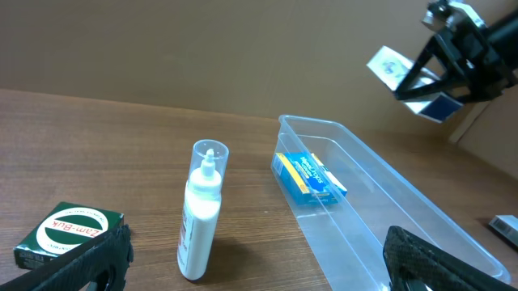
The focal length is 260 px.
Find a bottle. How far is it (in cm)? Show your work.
Position in the image: (202, 203)
Edge pixels: (183, 207), (218, 212)
Apparent size = √((218 - 183)² + (212 - 207)²) = 35 px
Actual size ≈ 3.0 cm
Depth = focal length × actual size / apparent size = 260 × 3.0 / 35 = 22.3 cm
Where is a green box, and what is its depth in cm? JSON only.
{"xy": [76, 222], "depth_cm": 25.3}
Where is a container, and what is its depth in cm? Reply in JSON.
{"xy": [344, 226], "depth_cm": 27.1}
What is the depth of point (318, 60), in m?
0.633
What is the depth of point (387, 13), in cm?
61.5
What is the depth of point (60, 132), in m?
0.412
